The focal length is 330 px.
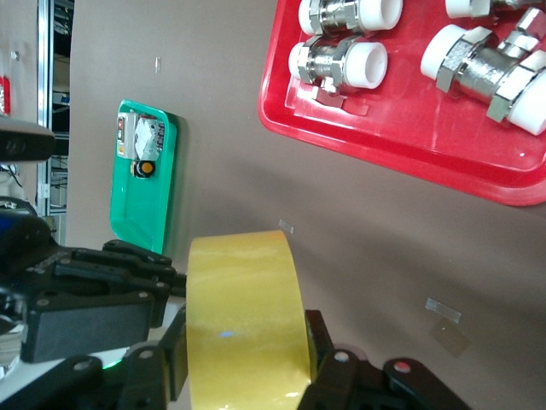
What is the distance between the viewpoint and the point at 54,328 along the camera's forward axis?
0.571ft

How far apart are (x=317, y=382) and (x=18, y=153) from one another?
23.5cm

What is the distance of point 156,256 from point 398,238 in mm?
229

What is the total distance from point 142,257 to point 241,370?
0.537ft

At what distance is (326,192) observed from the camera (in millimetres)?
391

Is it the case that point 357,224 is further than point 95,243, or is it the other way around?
point 95,243

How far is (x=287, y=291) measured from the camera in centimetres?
13.9

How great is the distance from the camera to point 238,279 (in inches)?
5.61

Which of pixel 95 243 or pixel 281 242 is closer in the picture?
pixel 281 242

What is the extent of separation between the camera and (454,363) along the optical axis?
29.9 cm

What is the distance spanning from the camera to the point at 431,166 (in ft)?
0.938

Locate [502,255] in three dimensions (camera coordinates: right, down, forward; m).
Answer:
(0.186, 0.040, 0.268)

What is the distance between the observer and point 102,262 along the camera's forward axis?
0.760 feet

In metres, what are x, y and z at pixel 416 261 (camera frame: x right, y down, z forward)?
(0.137, 0.054, 0.319)

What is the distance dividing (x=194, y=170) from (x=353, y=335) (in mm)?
388

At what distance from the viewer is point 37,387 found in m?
0.098

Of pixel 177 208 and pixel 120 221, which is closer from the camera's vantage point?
pixel 177 208
